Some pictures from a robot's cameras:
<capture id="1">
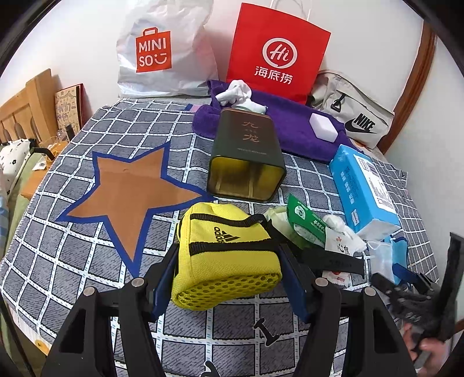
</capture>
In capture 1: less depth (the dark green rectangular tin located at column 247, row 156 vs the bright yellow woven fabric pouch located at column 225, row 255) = bright yellow woven fabric pouch
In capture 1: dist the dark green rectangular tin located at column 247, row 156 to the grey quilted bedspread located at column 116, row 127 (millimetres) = 260
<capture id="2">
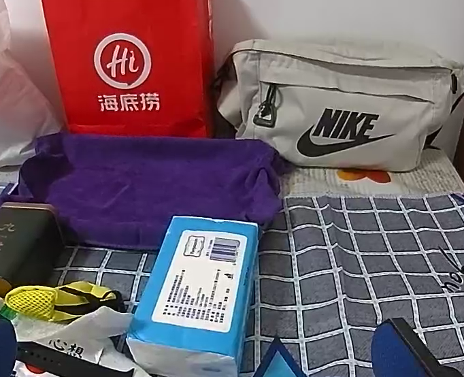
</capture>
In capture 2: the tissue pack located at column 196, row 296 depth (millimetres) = 345
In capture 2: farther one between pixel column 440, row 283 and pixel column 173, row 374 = pixel column 440, row 283
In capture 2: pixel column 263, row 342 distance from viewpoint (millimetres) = 370
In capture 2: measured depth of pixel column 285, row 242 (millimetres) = 486
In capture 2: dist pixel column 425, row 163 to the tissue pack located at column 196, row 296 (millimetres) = 481
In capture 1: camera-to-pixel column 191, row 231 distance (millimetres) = 106
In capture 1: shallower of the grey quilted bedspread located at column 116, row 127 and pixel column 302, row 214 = pixel column 302, row 214
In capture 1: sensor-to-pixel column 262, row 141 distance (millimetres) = 194
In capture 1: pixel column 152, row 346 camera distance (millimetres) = 43
